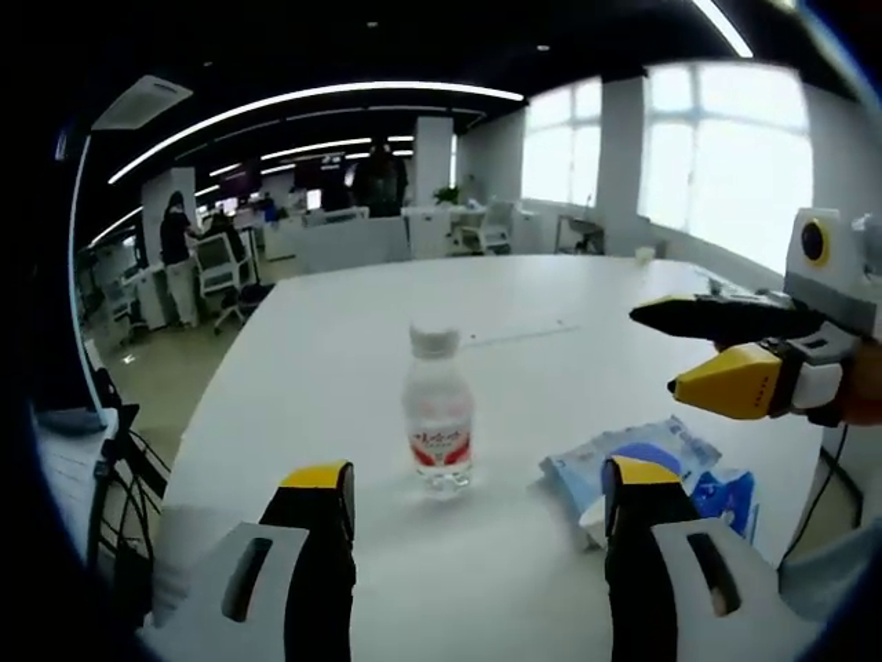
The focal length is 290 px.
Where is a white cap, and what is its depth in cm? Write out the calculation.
Position in the image: (427, 344)
Endpoints: (411, 341), (458, 341)
Apparent size = 458 - 411 = 47 px
Actual size: about 2.9 cm
Depth = focal length * actual size / apparent size = 290 * 2.9 / 47 = 17.9 cm
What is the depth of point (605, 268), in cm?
107.8
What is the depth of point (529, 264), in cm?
103.1
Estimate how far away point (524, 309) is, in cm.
65.9
